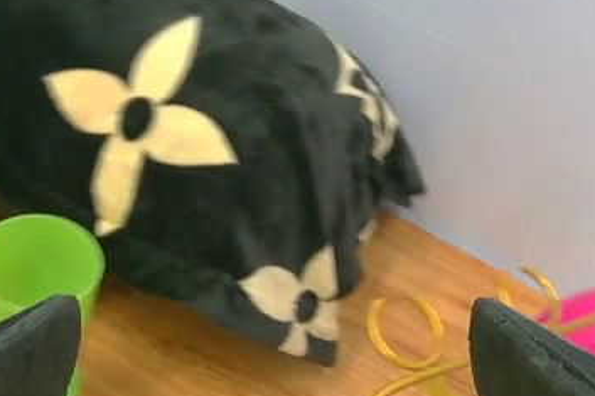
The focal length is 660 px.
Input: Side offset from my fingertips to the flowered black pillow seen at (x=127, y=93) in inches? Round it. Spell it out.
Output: Five inches to the left
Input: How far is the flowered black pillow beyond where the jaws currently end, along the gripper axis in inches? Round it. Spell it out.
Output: Thirteen inches
